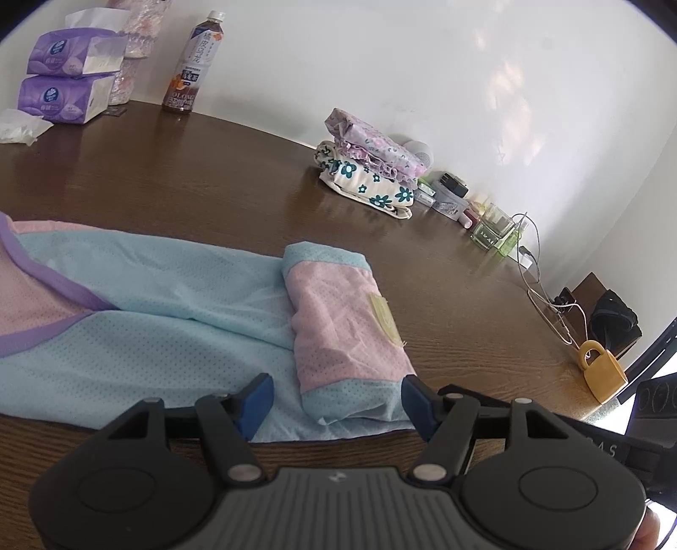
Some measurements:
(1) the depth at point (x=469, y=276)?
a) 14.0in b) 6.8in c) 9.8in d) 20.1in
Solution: d)
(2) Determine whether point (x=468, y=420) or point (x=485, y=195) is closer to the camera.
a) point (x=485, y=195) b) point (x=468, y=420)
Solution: b)
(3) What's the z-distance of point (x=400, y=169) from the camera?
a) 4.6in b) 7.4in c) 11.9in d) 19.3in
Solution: d)
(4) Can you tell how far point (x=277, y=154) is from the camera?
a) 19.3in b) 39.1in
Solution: a)
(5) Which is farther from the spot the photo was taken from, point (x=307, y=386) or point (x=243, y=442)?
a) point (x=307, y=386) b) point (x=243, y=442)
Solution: a)
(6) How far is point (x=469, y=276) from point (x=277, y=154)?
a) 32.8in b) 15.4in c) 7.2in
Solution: b)
